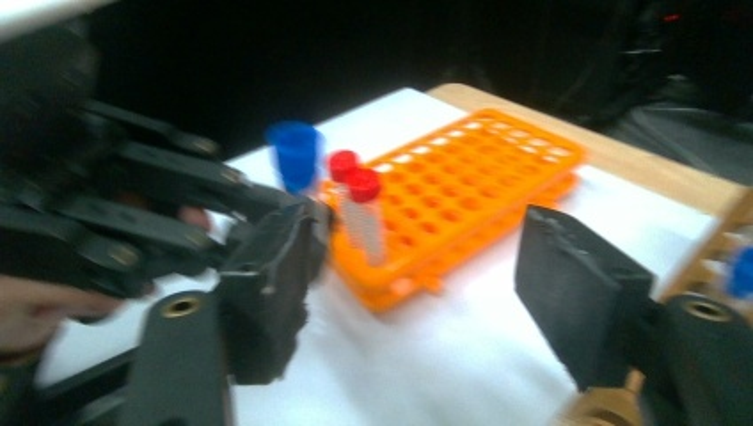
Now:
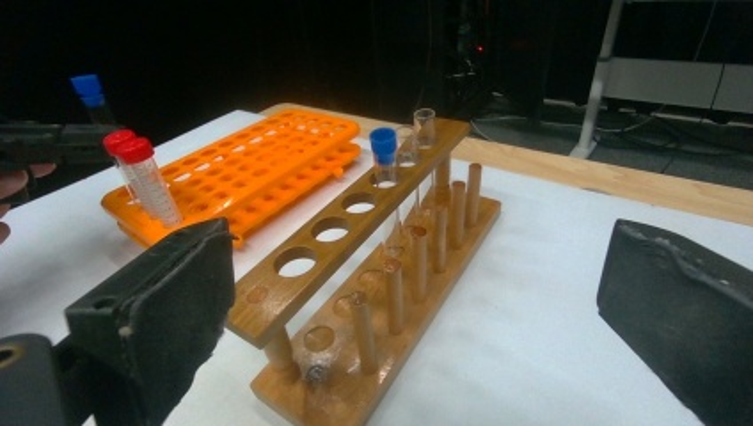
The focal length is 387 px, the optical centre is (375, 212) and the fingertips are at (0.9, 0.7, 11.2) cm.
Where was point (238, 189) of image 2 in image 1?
[450, 223]
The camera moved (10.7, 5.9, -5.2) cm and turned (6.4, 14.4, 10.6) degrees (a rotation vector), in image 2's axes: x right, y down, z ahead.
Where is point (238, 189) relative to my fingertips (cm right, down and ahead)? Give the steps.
Same point in image 1: (450, 223)
Lens distortion: small
Corrected for the turn = (450, 223) rotated by (-6.4, -14.4, -10.6) degrees = (357, 261)
Parallax in x = 357 - 238 = 119 px
Pixels from centre = 357 - 375 = -18 px
Depth = (focal length * move right - pixels from centre * move ahead) / parallax = (387 * 10.7 - (-18) * (-5.2)) / 119 = (4140.9 - 93.6) / 119 = 4047.3 / 119 = 34.0 cm
Right of the camera = (x - centre x) * depth / focal length = (238 - 375) * 34.0 / 387 = -12.0 cm
Down from the camera = (y - centre y) * depth / focal length = (189 - 212) * 34.0 / 387 = -2.0 cm
Offset = (right, down, depth) - fingertips = (-12.0, -2.0, 34.0) - (0.9, 0.7, 11.2) = (-12.9, -2.7, 22.8) cm
Between the fingers? no
